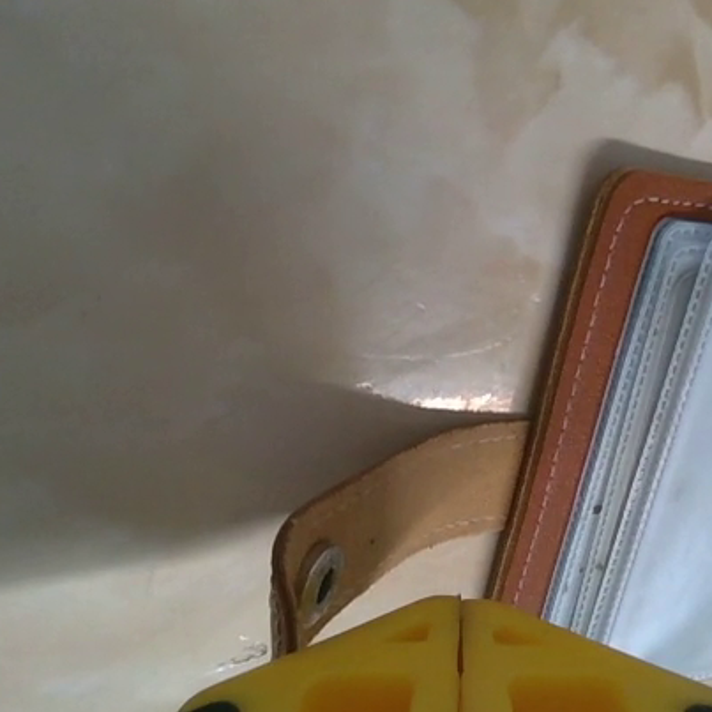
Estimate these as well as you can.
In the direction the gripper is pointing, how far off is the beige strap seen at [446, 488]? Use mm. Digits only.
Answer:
24
